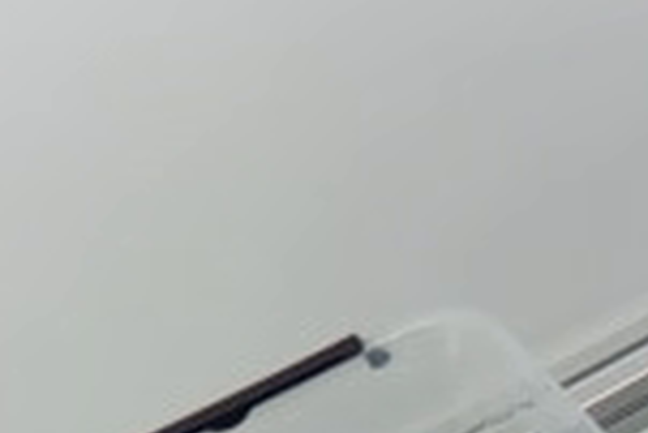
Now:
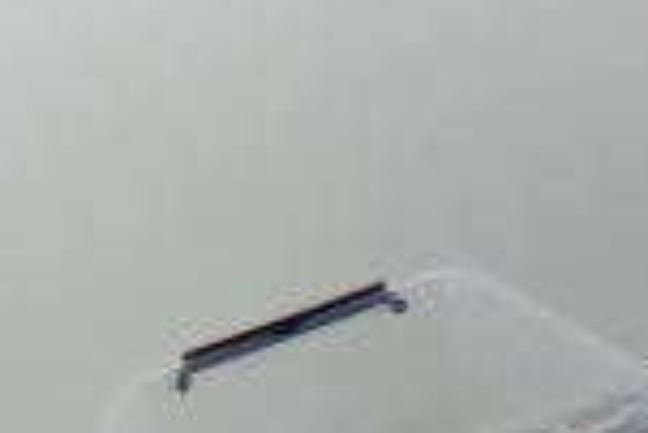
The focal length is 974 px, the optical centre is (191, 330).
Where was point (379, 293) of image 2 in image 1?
[351, 348]
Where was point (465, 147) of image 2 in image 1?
[431, 61]
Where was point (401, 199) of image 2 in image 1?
[346, 137]
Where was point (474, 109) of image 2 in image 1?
[443, 9]
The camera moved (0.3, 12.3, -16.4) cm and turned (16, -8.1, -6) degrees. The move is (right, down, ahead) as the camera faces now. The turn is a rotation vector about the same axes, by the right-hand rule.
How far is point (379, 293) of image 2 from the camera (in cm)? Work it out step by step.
Same point in image 1: (351, 348)
Lens distortion: small
Corrected for the turn = (351, 348) rotated by (-16, 8.1, 6) degrees = (491, 661)
Shift in y = 661 - 293 = 368 px
Pixels from centre = 661 - 330 = 331 px
Depth = (focal length × move down - pixels from centre × move ahead) / shift = (974 × 12.3 - 331 × (-16.4)) / 368 = (11980.2 - (-5428.4)) / 368 = 17408.6 / 368 = 47.3 cm
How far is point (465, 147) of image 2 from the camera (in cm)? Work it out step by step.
Same point in image 1: (431, 61)
Lens distortion: too large to triangulate
Estimated depth ≈ 57.2 cm
